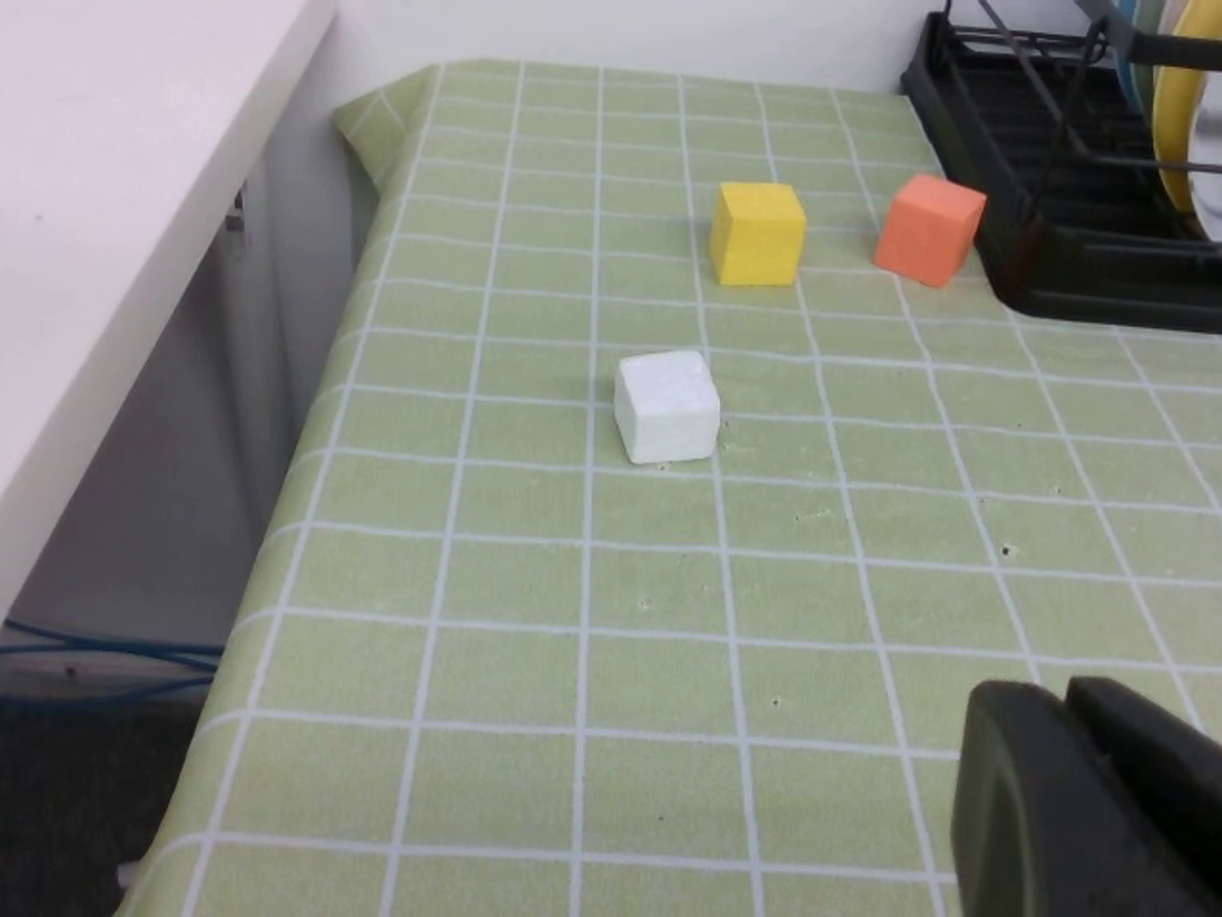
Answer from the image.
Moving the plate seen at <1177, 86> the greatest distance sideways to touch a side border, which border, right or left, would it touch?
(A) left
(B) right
A
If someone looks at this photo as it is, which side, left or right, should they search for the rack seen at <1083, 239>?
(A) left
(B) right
B
